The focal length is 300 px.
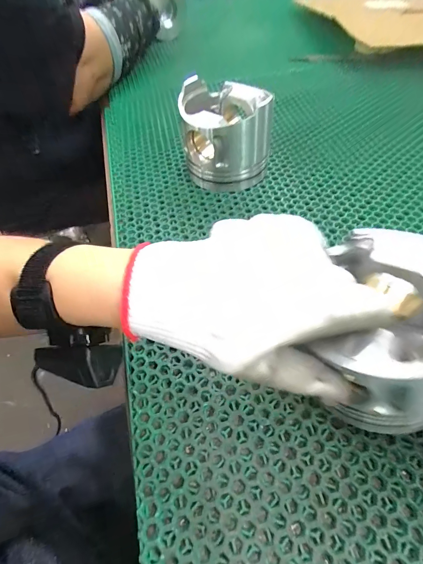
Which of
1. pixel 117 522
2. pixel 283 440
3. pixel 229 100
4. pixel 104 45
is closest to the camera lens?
pixel 283 440

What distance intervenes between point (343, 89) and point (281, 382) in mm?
656

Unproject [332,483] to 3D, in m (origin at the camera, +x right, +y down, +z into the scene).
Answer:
(0.084, 0.141, 0.211)

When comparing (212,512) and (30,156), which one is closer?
(212,512)

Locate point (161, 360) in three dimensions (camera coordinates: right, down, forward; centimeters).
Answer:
(-4.5, 7.1, 27.2)

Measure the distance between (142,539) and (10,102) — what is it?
0.689m

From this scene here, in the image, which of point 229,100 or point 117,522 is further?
point 229,100

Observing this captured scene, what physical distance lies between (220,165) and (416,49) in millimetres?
519

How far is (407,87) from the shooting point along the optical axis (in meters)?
0.589

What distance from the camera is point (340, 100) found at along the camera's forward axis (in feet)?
1.980

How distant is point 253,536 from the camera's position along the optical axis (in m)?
0.198

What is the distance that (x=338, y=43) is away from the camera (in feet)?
2.203

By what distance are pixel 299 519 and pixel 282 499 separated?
15mm

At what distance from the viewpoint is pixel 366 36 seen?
644mm

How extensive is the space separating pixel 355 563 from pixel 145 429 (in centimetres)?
16.1

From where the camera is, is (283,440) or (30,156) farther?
(30,156)

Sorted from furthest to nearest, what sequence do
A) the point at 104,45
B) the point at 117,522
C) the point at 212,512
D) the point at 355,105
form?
the point at 355,105, the point at 104,45, the point at 117,522, the point at 212,512

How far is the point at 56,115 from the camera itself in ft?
1.924

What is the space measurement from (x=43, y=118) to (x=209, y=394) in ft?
2.039

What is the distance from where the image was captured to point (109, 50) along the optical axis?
0.519 meters

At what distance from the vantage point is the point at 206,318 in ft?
0.570

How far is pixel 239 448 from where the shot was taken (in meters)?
0.228

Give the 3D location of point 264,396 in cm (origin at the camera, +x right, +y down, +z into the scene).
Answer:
(4.4, 9.4, 24.9)
